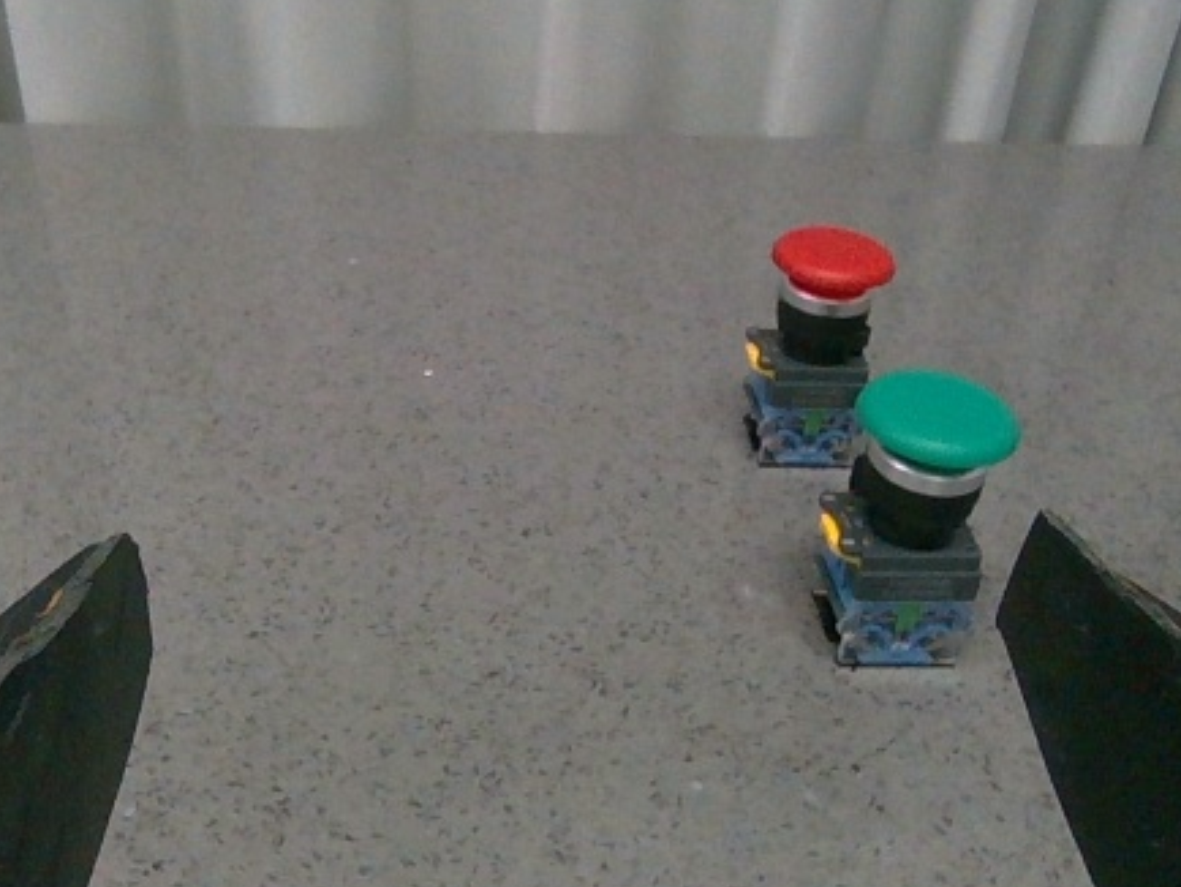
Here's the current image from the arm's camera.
Question: Planning a pinch grasp: is the red button at x=828, y=262 narrower than the 8 cm finger gap? Answer in JSON.
Answer: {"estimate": true}

